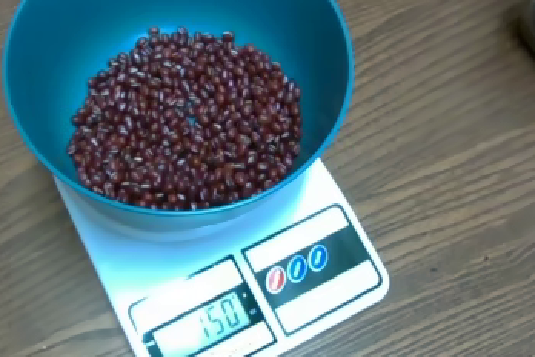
Prompt: Does the display at (219, 319) measure less than 1 cm from side to side? Yes or no?
Response: no

Prompt: Can u tell how long the display at (219, 319) is
Use centimeters. Reply in plain English.
Response: The overall length of the display at (219, 319) works out to 5 cm.

Prompt: Depth to the bowl at (93, 5), please. Use centimeters. Reply in plain English.
Response: Relative to the camera, the bowl at (93, 5) sits at a depth of 28 cm.

Prompt: What distance is the display at (219, 319) from the camera at? Use centimeters. Reply in plain English.
Response: Relative to the camera, the display at (219, 319) sits at a depth of 29 cm.

